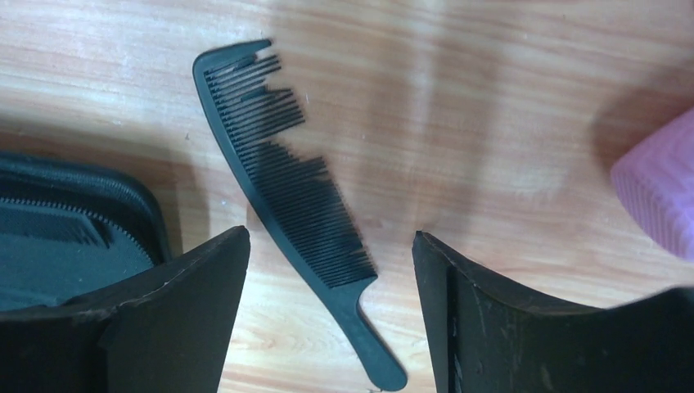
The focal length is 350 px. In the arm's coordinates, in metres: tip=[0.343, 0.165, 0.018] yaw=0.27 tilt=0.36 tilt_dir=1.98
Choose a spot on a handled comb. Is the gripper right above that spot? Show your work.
Handled comb: at (303, 205)
Spot straight below the gripper: (329, 233)
Offset right in the picture ≈ -0.011 m
Offset up in the picture ≈ 0.014 m
Picture right, in the arm's axes = (cos(yaw), sin(yaw)) = (cos(0.27), sin(0.27)) = (0.964, 0.267)
Picture up, in the arm's axes = (-sin(yaw), cos(yaw)) = (-0.267, 0.964)
Move = offset right × picture right + offset up × picture up = -0.011 × (0.964, 0.267) + 0.014 × (-0.267, 0.964) = (-0.014, 0.011) m
Goal = tip + move = (0.343, 0.165) + (-0.014, 0.011) = (0.329, 0.176) m
Distance to move = √((-0.014)² + 0.011²) = 0.018 m
Lined up (within 0.02 m)? 0.018 < 0.02, so yes
